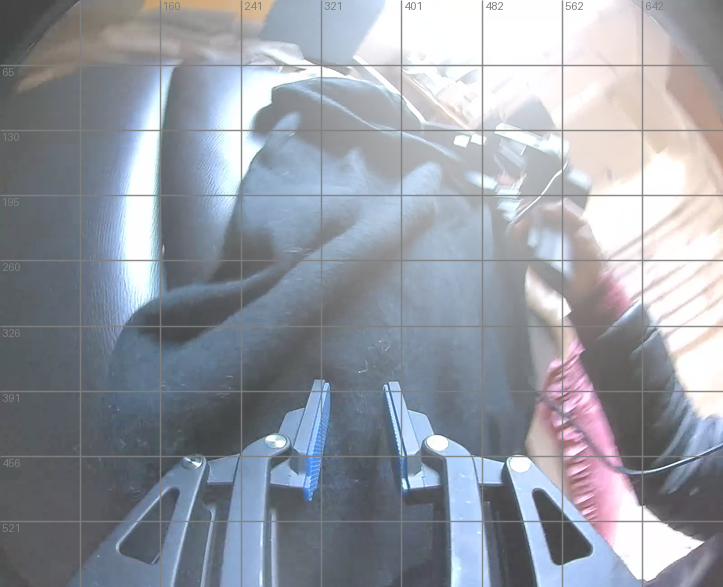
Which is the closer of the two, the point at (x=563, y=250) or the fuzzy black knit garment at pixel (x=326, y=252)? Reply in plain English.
Between the point at (x=563, y=250) and the fuzzy black knit garment at pixel (x=326, y=252), the one closer to the camera is the fuzzy black knit garment at pixel (x=326, y=252).

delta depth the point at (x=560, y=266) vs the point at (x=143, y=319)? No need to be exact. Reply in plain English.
Measured from the camera, the point at (x=560, y=266) sits behind the point at (x=143, y=319) by 0.09 m.

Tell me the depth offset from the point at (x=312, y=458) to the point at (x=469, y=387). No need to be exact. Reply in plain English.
The point at (x=469, y=387) sits deeper in the scene than the point at (x=312, y=458), by 0.10 m.

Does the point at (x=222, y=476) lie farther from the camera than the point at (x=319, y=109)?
no

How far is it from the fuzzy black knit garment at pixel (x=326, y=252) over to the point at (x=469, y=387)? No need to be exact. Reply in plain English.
The distance from the fuzzy black knit garment at pixel (x=326, y=252) to the point at (x=469, y=387) is 0.13 m.

